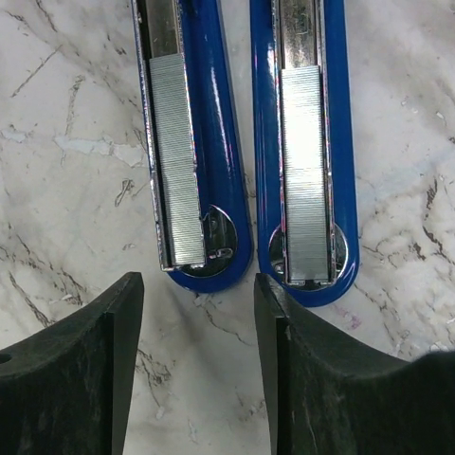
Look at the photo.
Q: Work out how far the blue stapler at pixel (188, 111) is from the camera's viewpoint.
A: Depth: 5.3 in.
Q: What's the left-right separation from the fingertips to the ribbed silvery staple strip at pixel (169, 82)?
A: 0.4 in to the left, approximately.
